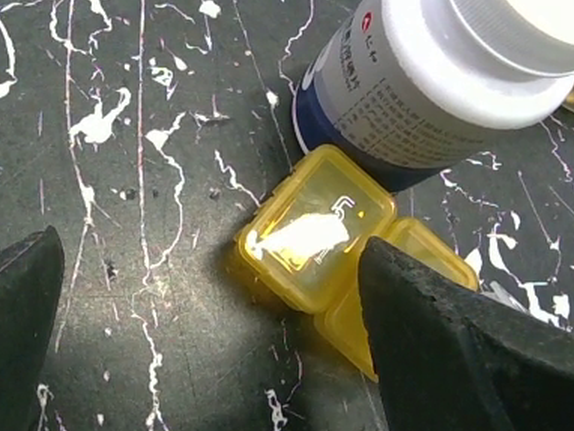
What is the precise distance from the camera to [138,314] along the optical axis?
157 millimetres

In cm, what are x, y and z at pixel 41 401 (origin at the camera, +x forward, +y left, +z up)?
(14.4, 6.2, -4.7)

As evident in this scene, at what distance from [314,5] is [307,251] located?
95mm

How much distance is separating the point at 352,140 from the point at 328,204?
19 millimetres

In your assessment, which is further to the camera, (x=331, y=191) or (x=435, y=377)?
(x=331, y=191)

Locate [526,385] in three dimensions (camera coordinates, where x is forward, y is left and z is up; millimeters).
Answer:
(73, -27, -19)

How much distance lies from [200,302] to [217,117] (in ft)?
0.184

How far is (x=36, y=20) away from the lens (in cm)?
16.6

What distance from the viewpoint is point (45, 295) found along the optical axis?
0.440 ft

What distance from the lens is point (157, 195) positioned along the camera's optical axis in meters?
0.166

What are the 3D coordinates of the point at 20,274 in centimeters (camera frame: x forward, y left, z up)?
(11.6, 5.5, -1.2)

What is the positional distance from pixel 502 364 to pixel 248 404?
0.097 metres

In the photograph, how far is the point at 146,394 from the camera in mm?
153

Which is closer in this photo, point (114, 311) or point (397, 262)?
point (397, 262)

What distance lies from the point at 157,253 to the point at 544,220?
13.2cm

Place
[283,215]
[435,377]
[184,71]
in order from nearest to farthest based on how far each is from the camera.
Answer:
[435,377], [283,215], [184,71]

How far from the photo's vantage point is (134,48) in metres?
0.174

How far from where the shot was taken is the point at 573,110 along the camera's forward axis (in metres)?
0.223

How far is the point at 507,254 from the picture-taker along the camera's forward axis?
202 mm

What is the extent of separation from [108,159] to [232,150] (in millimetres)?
37

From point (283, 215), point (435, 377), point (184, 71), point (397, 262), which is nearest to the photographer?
point (435, 377)

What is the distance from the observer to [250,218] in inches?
6.87

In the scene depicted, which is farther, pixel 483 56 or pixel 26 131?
pixel 26 131
